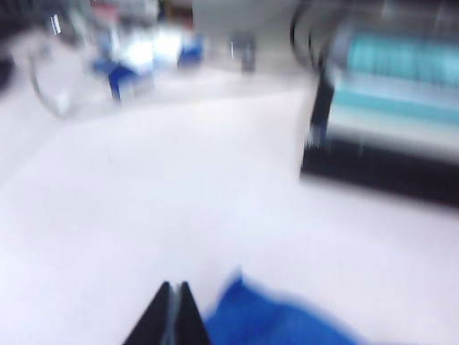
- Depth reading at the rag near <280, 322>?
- Approximately 11.3 inches.
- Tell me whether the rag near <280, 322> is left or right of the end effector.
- Right.
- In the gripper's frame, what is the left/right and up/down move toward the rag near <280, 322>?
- Right: 2.1 inches, down: 7.3 inches.
